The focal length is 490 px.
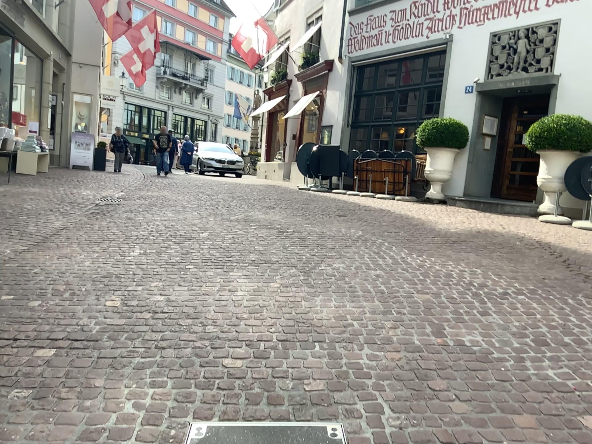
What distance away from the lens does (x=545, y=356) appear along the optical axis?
2.85m

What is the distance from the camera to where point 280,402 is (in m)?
2.28

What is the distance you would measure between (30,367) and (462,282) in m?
3.28

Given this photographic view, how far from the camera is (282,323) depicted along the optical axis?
3166mm

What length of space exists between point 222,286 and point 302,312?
80 cm

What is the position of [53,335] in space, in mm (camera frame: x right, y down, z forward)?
(-1385, 658, 2863)

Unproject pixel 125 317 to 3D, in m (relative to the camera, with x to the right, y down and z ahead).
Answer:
(-1.08, 0.61, 3.19)

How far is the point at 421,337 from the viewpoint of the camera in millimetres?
3031

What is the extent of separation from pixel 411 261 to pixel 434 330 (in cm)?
177

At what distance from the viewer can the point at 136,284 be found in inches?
152

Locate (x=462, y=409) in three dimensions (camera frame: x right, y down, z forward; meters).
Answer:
(0.79, 0.86, 2.26)

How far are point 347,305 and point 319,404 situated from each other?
4.38 feet

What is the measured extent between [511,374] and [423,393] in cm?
58

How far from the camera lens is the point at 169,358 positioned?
2650 mm

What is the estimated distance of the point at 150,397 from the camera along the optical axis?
2264 mm

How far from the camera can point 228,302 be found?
3514 mm

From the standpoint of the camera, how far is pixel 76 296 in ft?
11.7
